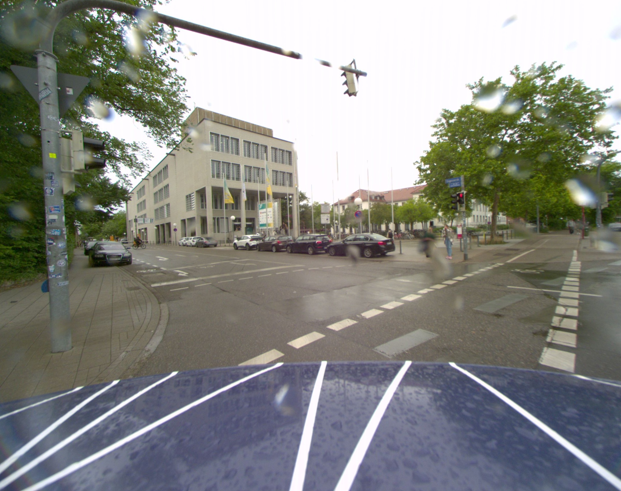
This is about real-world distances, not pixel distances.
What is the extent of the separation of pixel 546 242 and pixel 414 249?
9307 millimetres

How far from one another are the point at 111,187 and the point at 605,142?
70.6 meters

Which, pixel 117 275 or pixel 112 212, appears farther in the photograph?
pixel 112 212

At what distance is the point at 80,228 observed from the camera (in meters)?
23.8

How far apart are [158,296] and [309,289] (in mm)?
4644

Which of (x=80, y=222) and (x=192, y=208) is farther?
(x=192, y=208)

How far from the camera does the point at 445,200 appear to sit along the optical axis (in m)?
16.9

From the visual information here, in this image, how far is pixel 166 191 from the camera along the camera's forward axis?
5732 cm

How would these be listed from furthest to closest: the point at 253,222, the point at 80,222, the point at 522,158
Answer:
the point at 253,222 → the point at 80,222 → the point at 522,158

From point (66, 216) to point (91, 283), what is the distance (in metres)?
3.02

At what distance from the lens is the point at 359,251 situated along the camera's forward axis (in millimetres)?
14819

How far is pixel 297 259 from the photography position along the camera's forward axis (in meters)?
16.3

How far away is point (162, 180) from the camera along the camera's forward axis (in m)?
50.9

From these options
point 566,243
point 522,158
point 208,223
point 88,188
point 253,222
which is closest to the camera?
point 522,158

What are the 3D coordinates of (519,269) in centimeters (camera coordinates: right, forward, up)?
(737, 840, -84)

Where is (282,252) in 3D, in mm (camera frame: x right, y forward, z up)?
(-2297, 21443, -598)

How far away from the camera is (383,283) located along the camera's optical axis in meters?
7.43

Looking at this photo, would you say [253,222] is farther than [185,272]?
Yes

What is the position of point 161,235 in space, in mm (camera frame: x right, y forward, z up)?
(-36238, 63226, 2465)

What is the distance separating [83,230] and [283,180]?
98.8 feet

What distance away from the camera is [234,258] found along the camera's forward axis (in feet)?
59.6

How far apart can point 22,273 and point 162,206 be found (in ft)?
156

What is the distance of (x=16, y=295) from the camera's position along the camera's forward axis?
330 inches
